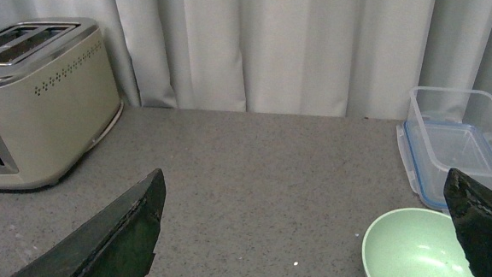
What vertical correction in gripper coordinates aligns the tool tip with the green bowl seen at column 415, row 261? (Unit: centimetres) 27.4 centimetres down.
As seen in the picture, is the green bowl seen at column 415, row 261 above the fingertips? No.
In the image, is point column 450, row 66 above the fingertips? Yes.
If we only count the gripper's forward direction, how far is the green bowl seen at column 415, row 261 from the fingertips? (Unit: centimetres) Around 16.1 centimetres.
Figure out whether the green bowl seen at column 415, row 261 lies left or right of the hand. Right.
